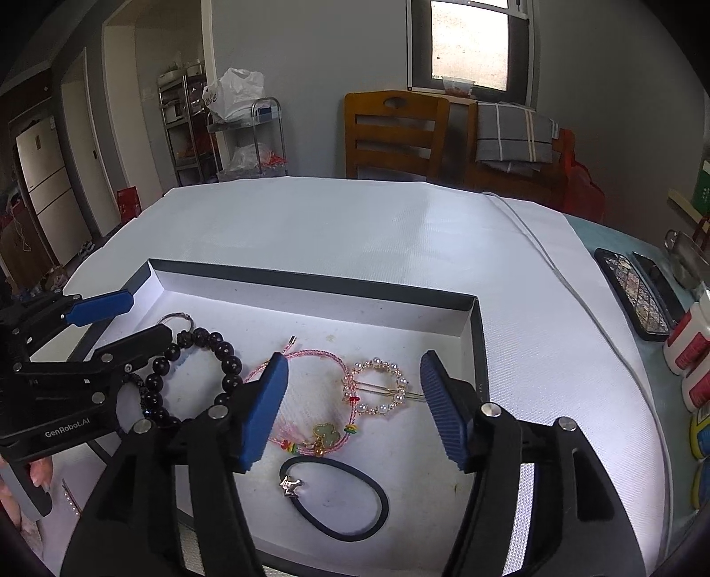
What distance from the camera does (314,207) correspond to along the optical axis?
0.356 m

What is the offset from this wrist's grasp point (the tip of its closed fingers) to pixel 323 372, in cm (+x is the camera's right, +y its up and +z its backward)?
(-2.0, -1.7, -4.5)

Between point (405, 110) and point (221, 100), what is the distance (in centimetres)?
70.5

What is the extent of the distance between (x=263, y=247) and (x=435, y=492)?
10.94 inches

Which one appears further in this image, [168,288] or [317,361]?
[168,288]

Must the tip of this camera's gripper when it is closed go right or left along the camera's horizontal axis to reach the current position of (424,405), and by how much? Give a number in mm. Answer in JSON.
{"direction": "right", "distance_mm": 43}

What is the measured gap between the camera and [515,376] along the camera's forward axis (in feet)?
0.534

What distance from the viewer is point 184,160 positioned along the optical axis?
6.181 feet

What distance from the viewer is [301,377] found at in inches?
6.71

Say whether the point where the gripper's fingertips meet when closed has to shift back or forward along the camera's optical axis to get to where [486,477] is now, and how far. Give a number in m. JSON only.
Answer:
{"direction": "back", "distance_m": 0.082}

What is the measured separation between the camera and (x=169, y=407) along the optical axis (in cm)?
14.8

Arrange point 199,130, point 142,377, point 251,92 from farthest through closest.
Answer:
point 199,130 > point 251,92 > point 142,377

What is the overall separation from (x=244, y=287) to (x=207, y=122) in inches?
90.64

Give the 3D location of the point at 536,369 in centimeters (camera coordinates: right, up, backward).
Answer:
(13.8, -5.8, -16.4)

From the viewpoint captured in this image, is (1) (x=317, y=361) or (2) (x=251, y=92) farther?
(2) (x=251, y=92)

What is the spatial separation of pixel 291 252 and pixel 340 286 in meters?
0.117

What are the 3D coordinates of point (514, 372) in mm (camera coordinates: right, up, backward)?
(117, -59, -165)

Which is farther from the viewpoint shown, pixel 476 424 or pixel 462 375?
pixel 462 375

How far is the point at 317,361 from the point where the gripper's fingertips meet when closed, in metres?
0.057

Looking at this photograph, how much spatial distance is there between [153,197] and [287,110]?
64.66 inches

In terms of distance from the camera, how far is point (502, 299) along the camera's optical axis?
8.58 inches

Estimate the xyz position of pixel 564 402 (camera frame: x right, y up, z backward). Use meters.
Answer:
(0.153, -0.080, -0.140)

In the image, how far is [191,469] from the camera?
0.159 feet

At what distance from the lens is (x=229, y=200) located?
40.2cm

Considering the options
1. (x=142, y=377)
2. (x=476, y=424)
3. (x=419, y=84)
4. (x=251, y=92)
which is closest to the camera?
(x=476, y=424)

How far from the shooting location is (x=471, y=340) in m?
0.160

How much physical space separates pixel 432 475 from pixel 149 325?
26.0 cm
